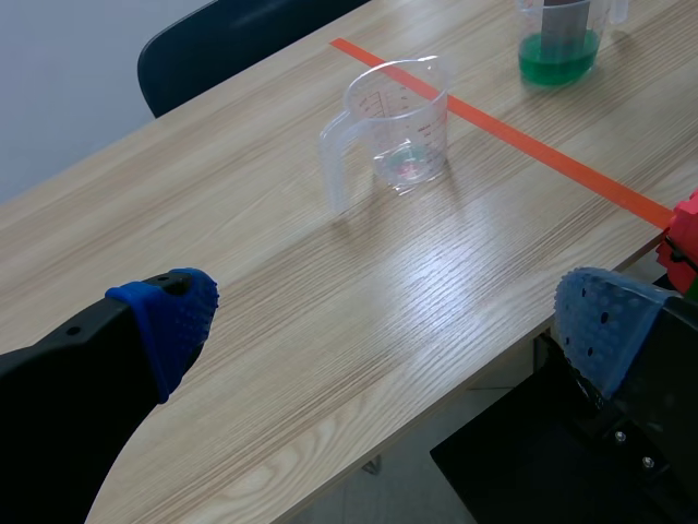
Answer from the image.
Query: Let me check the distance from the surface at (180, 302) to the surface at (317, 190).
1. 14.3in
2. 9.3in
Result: 1. 14.3in
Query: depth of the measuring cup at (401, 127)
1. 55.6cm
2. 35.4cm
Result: 2. 35.4cm
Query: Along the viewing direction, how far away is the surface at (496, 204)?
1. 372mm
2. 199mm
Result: 1. 372mm
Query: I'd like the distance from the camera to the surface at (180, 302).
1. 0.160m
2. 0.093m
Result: 2. 0.093m
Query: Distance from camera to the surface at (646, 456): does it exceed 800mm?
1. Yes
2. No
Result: 2. No
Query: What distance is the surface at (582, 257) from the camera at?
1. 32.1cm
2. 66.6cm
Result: 1. 32.1cm
